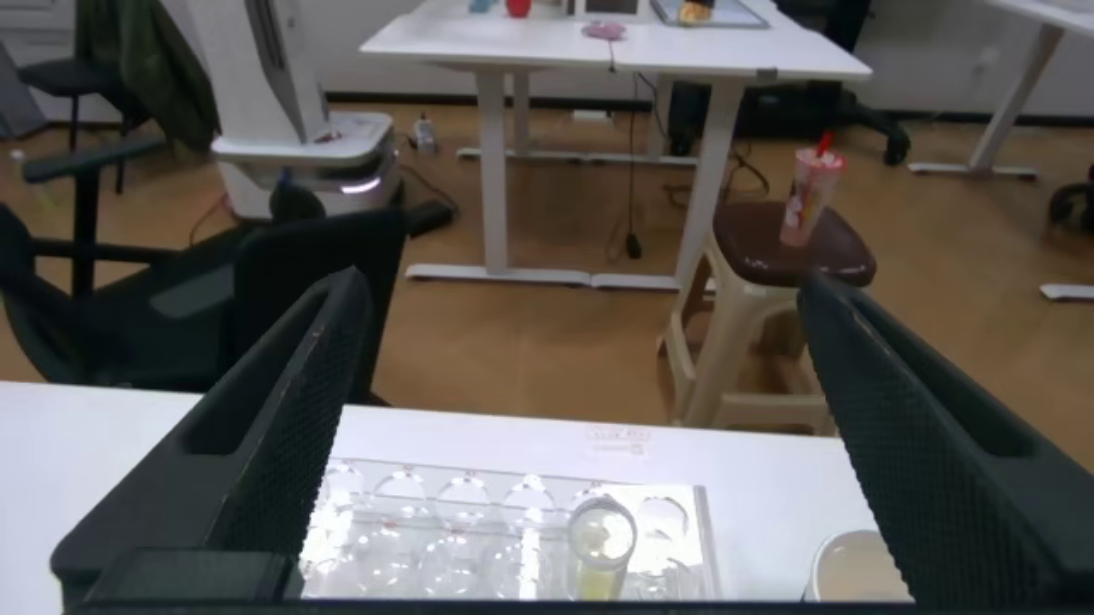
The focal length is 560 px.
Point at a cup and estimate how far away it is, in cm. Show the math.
Position in the image: (817, 169)
Opposite edges: (803, 247), (821, 155)
Apparent size = sqrt((821 - 803)^2 + (247 - 155)^2) = 94 px
Real size: about 18.3 cm
Depth = focal length * real size / apparent size = 560 * 18.3 / 94 = 109.0 cm
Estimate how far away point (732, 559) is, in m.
0.355
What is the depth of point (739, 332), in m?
1.115
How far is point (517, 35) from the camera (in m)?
1.398
